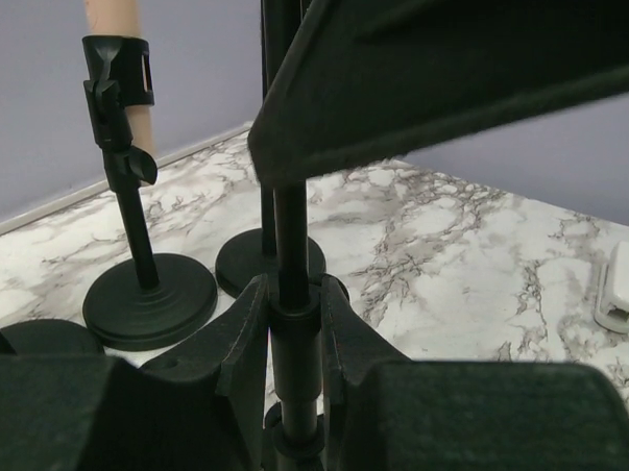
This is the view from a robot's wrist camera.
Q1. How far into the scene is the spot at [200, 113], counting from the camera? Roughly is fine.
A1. approximately 679 millimeters

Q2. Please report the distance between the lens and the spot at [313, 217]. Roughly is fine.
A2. approximately 464 millimeters

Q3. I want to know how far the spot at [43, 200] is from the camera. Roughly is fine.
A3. approximately 461 millimeters

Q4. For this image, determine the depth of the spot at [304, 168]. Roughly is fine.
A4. approximately 87 millimeters

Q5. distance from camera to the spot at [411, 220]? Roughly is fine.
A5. approximately 471 millimeters

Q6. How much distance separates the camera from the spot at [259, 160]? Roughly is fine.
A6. approximately 96 millimeters

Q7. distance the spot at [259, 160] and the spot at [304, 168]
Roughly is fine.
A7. approximately 14 millimeters

